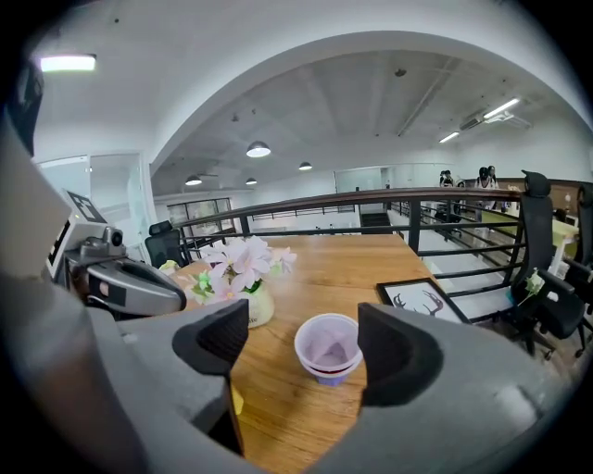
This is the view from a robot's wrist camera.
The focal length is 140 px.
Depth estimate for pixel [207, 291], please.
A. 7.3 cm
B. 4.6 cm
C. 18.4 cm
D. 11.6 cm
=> C
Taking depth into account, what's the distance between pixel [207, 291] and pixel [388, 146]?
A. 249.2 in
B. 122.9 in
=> A
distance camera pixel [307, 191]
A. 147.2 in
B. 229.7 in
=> B
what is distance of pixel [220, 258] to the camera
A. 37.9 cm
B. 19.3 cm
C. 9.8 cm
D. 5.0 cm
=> B
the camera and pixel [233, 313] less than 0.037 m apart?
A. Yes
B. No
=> B
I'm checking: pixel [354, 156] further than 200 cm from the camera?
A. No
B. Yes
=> B
